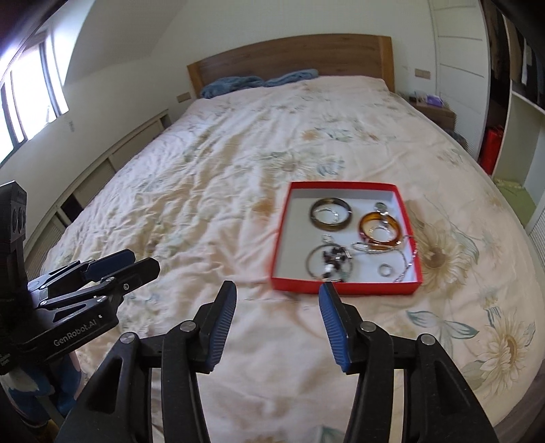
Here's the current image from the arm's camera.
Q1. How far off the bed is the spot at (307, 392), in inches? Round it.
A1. It's 1 in up.

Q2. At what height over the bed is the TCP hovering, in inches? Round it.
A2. I'd estimate 6 in.

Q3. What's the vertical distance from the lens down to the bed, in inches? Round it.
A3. It's 10 in up.

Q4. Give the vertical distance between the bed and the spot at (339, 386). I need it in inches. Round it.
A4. It's 1 in up.

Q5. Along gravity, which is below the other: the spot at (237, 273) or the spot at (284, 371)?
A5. It's the spot at (237, 273).

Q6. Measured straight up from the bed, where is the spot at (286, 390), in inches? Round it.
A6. It's 1 in up.

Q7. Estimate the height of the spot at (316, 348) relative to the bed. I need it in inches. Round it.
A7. Its height is 1 in.

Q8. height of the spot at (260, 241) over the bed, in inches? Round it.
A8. It's 0 in up.

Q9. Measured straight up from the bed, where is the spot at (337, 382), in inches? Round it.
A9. It's 1 in up.

